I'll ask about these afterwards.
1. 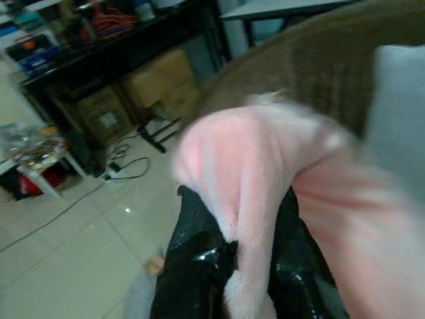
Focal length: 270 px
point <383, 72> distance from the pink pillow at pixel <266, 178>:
476 mm
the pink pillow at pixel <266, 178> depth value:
61 mm
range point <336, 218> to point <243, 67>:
593 mm
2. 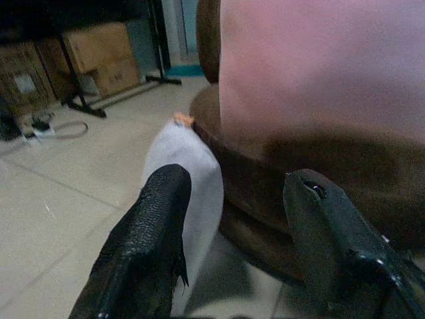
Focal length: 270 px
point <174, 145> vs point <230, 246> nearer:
Point <174, 145>
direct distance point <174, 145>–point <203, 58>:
332 mm
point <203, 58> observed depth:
722 mm
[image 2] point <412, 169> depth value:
362 mm
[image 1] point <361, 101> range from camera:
541 mm
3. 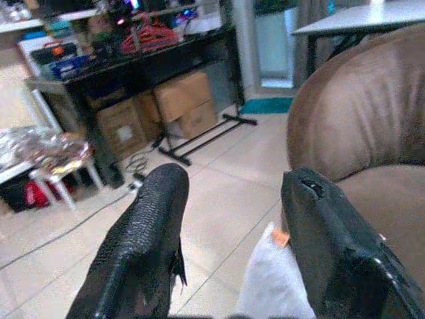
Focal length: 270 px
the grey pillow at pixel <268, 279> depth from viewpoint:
604 mm
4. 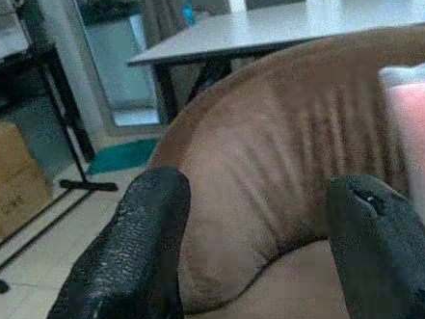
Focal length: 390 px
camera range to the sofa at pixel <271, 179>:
722 mm
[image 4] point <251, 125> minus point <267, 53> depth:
-196 mm
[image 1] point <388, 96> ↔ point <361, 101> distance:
137 mm
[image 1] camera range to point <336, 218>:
110 mm
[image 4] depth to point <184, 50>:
1028 mm
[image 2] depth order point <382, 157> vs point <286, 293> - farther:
Point <286, 293>
